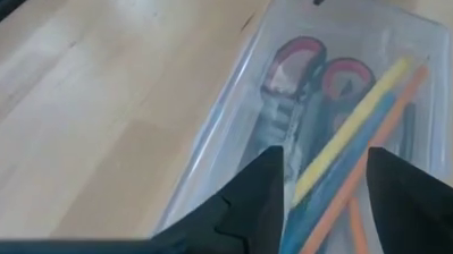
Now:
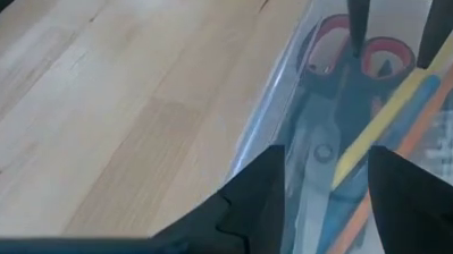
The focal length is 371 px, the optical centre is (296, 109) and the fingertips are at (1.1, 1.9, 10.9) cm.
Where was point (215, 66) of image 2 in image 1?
[193, 89]
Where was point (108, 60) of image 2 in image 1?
[88, 84]
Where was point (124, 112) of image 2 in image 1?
[103, 136]
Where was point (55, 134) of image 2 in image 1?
[33, 157]
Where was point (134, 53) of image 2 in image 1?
[114, 78]
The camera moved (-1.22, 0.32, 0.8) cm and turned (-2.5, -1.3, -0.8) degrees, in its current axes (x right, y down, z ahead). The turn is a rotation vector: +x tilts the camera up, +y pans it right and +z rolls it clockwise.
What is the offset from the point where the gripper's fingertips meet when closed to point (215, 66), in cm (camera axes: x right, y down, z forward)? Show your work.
Match in image 1: (193, 89)
Lens distortion: small
With the camera's turn undone = (193, 89) rotated by (2.5, 1.3, 0.8) degrees = (202, 72)
Disparity in x = 202 - 215 = -13 px
Pixels from centre = 202 - 296 = -94 px
Depth = (focal length · move right - pixels from centre · move ahead) / disparity = (371 · (-1.22) - (-94) · 0.8) / (-13) = (-452.62 - (-75.2)) / (-13) = -377.42 / (-13) = 29.0 cm
Right of the camera = (x - centre x) · depth / focal length = (215 - 296) · 29.0 / 371 = -6.3 cm
Down from the camera = (y - centre y) · depth / focal length = (66 - 109) · 29.0 / 371 = -3.4 cm
From the fingertips = (right, down, depth) - fingertips = (-6.3, -3.4, 29.0) - (1.1, 1.9, 10.9) = (-7.4, -5.3, 18.1) cm
Is that point where the fingertips would close? no
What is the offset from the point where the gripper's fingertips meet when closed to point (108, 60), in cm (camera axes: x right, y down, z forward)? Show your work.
Match in image 1: (88, 84)
Lens distortion: small
With the camera's turn undone = (88, 84) rotated by (2.5, 1.3, 0.8) degrees = (99, 65)
Disparity in x = 99 - 108 = -9 px, too small to triangulate
Estimated depth ≈ 30.1 cm
Right of the camera = (x - centre x) · depth / focal length = (108 - 296) · 30.1 / 371 = -15.3 cm
Down from the camera = (y - centre y) · depth / focal length = (60 - 109) · 30.1 / 371 = -4.0 cm
From the fingertips = (right, down, depth) - fingertips = (-15.3, -4.0, 30.1) - (1.1, 1.9, 10.9) = (-16.4, -5.9, 19.2) cm
Is that point where the fingertips would close? no
